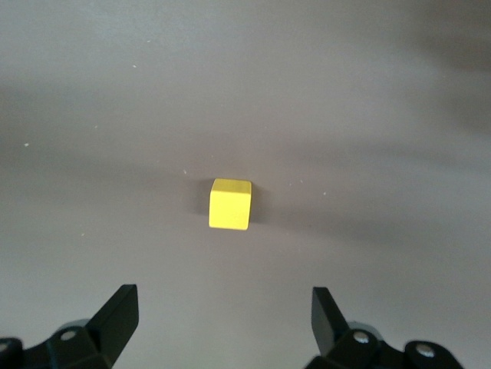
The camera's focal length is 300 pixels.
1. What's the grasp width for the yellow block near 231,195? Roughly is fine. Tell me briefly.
5 centimeters or so.
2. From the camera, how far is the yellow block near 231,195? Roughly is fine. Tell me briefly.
Approximately 36 centimeters.
